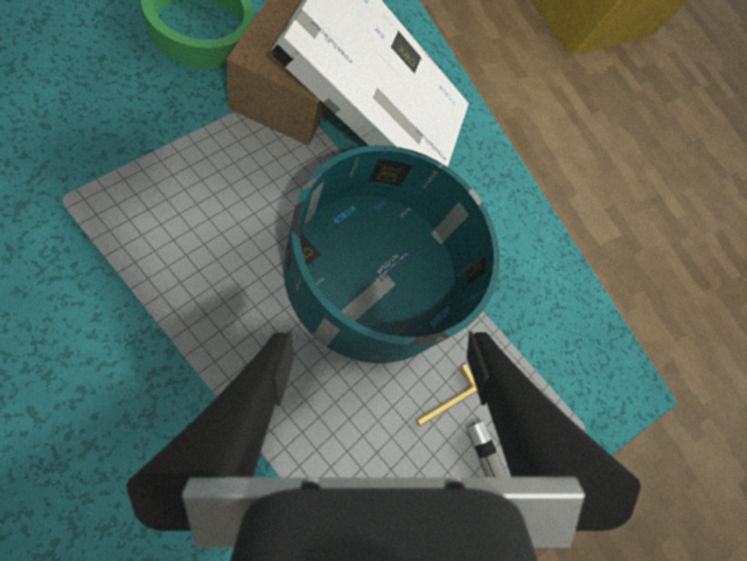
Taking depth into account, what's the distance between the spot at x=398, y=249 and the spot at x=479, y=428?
15.8 cm.
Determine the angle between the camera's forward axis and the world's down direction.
26 degrees.
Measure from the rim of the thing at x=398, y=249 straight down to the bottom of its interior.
6.6 cm.
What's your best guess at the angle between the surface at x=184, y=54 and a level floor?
90 degrees.
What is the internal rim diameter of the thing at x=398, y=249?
14.3 cm.
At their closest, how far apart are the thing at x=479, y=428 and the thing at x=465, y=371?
1.7 cm.
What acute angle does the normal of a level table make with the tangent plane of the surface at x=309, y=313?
0 degrees.
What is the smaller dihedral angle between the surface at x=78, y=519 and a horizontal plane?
0 degrees.
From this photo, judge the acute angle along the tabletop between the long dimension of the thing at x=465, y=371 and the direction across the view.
29 degrees.
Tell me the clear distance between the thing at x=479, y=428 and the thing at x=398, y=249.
6.5 cm.
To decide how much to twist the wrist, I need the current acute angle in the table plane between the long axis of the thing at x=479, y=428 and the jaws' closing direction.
68 degrees.
